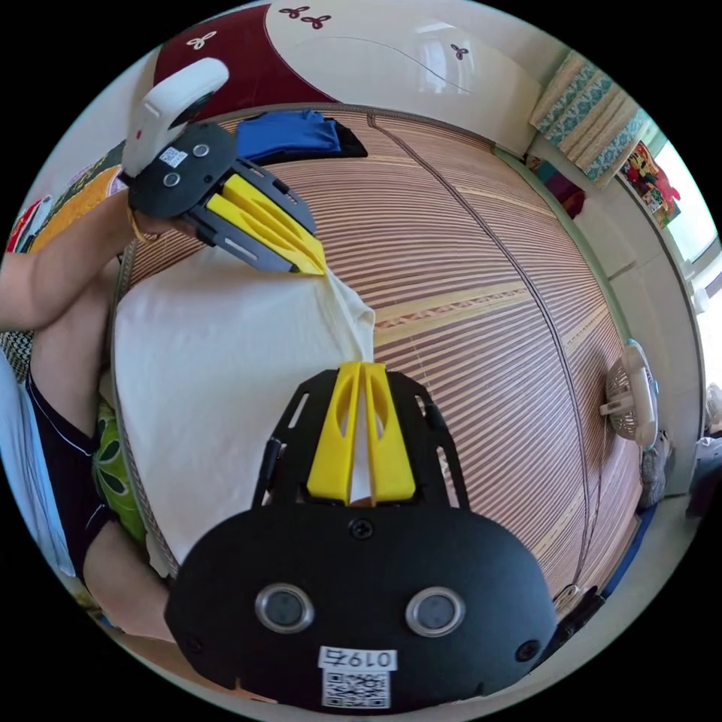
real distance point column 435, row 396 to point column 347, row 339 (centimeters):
16.1
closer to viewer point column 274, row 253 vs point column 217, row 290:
point column 274, row 253
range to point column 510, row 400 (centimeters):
34.2
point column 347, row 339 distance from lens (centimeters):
28.0
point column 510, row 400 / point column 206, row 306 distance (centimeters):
56.0
